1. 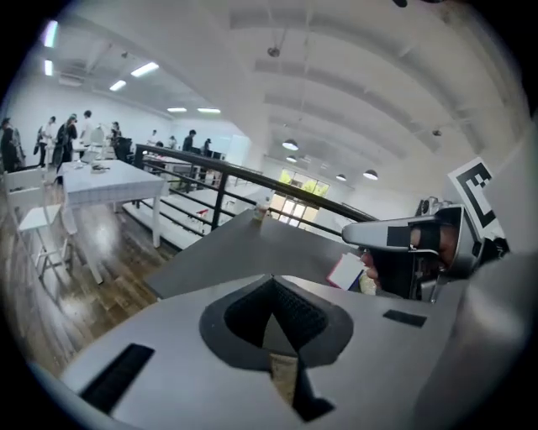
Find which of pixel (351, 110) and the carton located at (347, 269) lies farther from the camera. Of pixel (351, 110) and the carton located at (347, 269), the more remote from the camera is pixel (351, 110).
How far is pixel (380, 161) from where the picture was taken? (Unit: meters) Pixel (380, 161) appears at a camera distance of 4.3 m.
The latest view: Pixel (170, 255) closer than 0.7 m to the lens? No.
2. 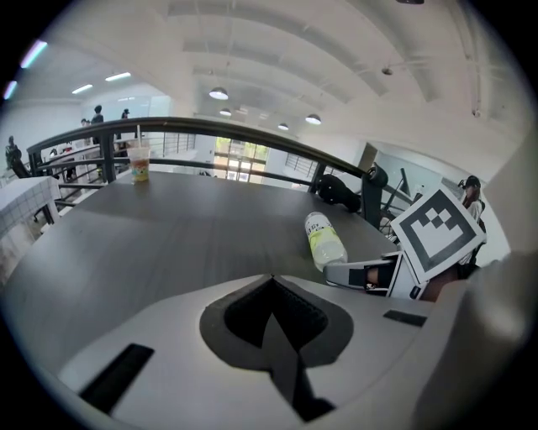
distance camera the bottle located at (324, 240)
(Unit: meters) Measured from the camera, the bottle located at (324, 240) is 0.2 m away.
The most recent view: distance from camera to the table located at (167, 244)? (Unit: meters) The range from the camera to the table located at (167, 244) is 0.2 m.
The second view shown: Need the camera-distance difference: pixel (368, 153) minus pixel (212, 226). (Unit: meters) The depth of pixel (368, 153) exceeds that of pixel (212, 226) by 3.6 m.
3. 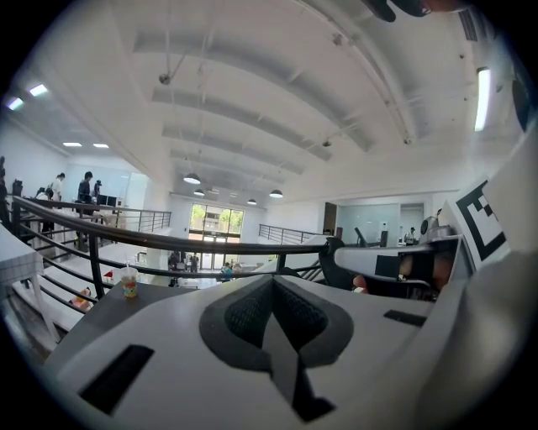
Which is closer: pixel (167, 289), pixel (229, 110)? Between pixel (167, 289) and pixel (229, 110), the one that comes first in depth is pixel (167, 289).
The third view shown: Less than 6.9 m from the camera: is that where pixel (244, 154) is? Yes.
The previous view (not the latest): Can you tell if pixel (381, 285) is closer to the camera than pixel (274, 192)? Yes.
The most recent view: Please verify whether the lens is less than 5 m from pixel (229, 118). Yes.
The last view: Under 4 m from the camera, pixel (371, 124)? Yes.
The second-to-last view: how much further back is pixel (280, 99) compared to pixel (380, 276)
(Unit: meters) Pixel (280, 99) sits deeper in the scene than pixel (380, 276), by 4.2 m.
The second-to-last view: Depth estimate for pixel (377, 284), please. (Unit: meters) The depth of pixel (377, 284) is 0.1 m.
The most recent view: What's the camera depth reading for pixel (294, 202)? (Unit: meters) From where the picture was taken, pixel (294, 202) is about 5.7 m away.
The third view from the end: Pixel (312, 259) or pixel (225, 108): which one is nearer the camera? When pixel (312, 259) and pixel (225, 108) are compared by distance to the camera, the closer is pixel (312, 259).
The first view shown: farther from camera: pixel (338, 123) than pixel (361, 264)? Yes.
